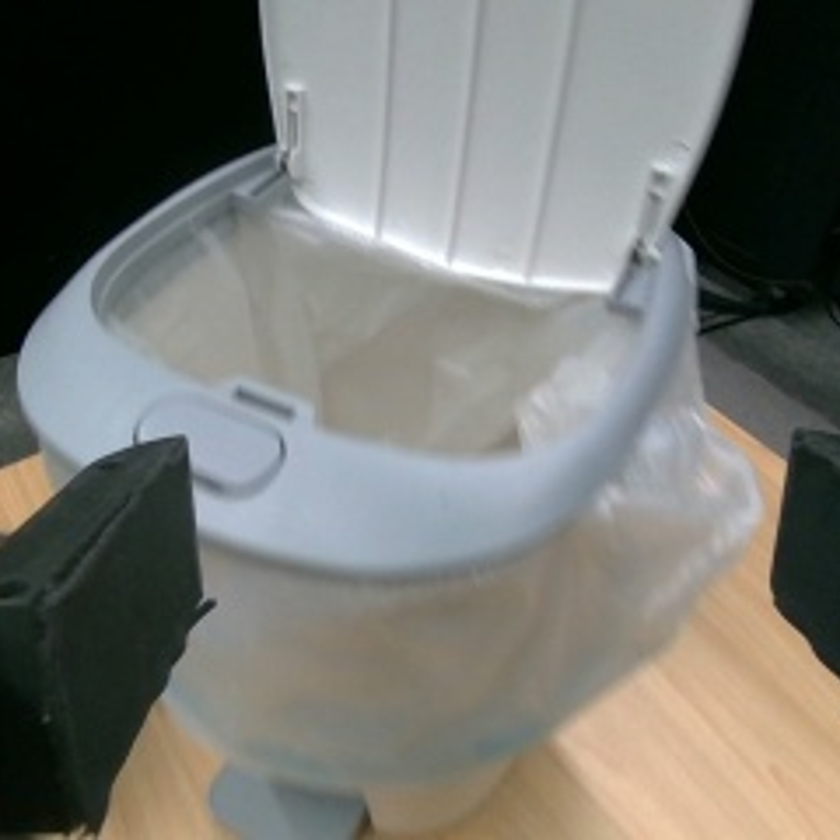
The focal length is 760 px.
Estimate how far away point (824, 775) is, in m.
0.37
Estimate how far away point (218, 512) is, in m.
0.18
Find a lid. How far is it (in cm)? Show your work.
Pixel: (491, 127)
Opposite edges: (281, 145), (705, 145)
Apparent size = 705 - 281 = 424 px
Physical size ≈ 15.6 cm
Depth = focal length · physical size / apparent size = 760 · 15.6 / 424 = 28.0 cm
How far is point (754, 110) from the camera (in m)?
1.52
